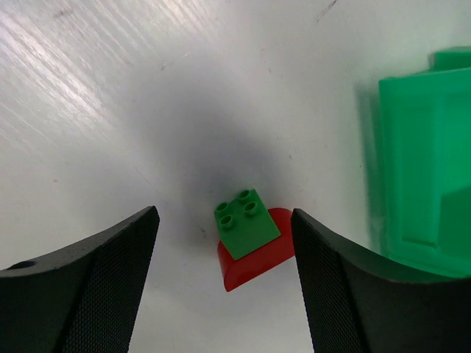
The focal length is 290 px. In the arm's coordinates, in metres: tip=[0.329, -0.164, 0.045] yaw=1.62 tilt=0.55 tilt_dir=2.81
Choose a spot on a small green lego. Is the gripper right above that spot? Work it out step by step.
Small green lego: pixel (246, 224)
Where the gripper would land: (212, 185)
Gap right in the picture: about 0.014 m
Gap up in the picture: about -0.014 m
Picture right, in the arm's axes = (cos(yaw), sin(yaw)) = (cos(1.62), sin(1.62)) = (-0.049, 0.999)
Picture up, in the arm's axes = (-sin(yaw), cos(yaw)) = (-0.999, -0.049)
Move = gap right * picture right + gap up * picture up = 0.014 * (-0.049, 0.999) + (-0.014) * (-0.999, -0.049) = (0.013, 0.015) m
Target = tip + move = (0.329, -0.164) + (0.013, 0.015) = (0.342, -0.149) m
Length of the move = sqrt(0.013^2 + 0.015^2) = 0.01985 m
Lined up (within 0.02 m)? 0.01985 < 0.02, so yes
